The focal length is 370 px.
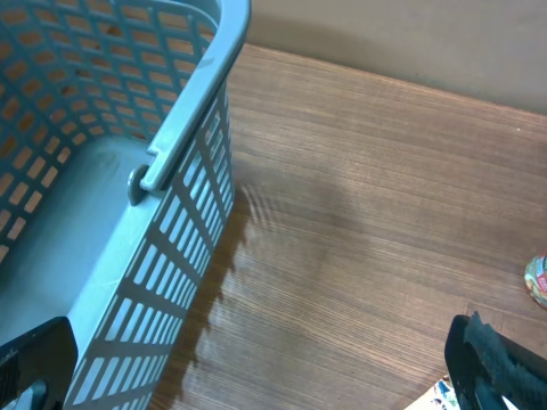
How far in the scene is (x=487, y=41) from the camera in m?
0.452

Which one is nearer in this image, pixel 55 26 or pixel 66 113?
pixel 55 26

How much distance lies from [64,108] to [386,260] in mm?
436

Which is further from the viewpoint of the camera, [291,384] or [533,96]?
[533,96]

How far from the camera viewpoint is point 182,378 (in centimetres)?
39.9

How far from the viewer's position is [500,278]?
421 millimetres

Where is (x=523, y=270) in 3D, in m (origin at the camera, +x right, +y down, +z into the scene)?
(0.283, 0.074, 0.423)

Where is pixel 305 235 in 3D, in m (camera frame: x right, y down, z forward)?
(0.039, 0.037, 0.456)

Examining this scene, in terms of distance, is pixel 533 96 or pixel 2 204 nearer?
pixel 2 204

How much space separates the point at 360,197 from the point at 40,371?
427 millimetres

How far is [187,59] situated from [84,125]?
0.245 metres

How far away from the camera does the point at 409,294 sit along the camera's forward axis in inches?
16.55

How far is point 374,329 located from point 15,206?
0.447 meters

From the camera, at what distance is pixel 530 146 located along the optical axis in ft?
1.591

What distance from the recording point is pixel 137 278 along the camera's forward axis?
223mm

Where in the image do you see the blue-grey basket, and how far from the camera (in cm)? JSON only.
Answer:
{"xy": [68, 171], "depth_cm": 49.8}

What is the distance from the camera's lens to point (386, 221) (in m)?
0.457

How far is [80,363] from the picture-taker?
0.158 metres
